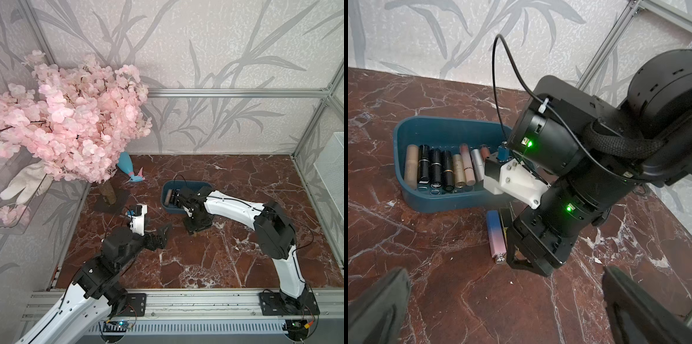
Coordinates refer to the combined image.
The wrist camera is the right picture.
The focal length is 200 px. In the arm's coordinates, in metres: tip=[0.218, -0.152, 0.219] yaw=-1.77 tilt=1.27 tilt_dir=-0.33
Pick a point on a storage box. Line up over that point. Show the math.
Storage box: pixel (436, 202)
Going straight down, the gripper lands at: (437, 335)
Offset right in the picture ≈ -0.039 m
Offset up in the picture ≈ 0.134 m
Picture right, in the arm's axes = (cos(yaw), sin(yaw)) = (cos(-1.77), sin(-1.77)) = (-0.198, -0.980)
Picture up, in the arm's axes = (-sin(yaw), cos(yaw)) = (0.980, -0.198)
Move = offset right × picture right + offset up × picture up = -0.039 × (-0.198, -0.980) + 0.134 × (0.980, -0.198) = (0.139, 0.012) m
Goal = tip + move = (0.218, -0.152) + (0.139, 0.012) = (0.357, -0.140) m
Length of the move = √(0.139² + 0.012²) = 0.140 m
Lined up to begin with (within 0.02 m)? 0.140 ≥ 0.02, so no
